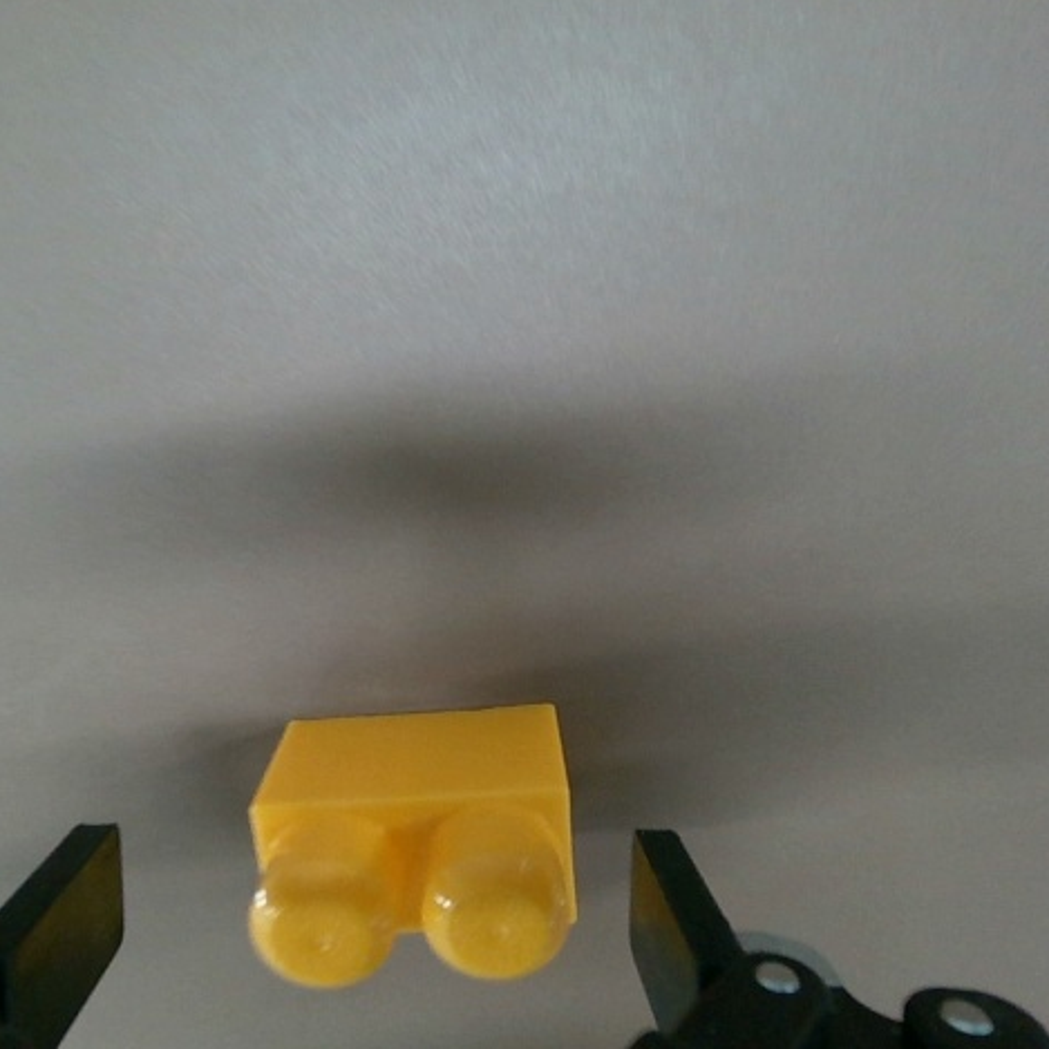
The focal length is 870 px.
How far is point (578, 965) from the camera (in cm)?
21.8
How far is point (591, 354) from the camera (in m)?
0.182
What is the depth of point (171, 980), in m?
0.223
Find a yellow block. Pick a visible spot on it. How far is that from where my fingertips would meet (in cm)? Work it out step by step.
Where the fingertips would meet: at (379, 849), depth ≈ 16.4 cm
Yellow block: at (399, 824), depth ≈ 16.8 cm
Forward = object depth − fingertip depth = 16.8 − 16.4 = 0.4 cm
Right of the fingertips ≈ 0.4 cm
Down from the fingertips ≈ -0.3 cm
Distance = √(forward² + right² + down²) = √(0.4² + 0.4² + (-0.3)²) = 0.6 cm
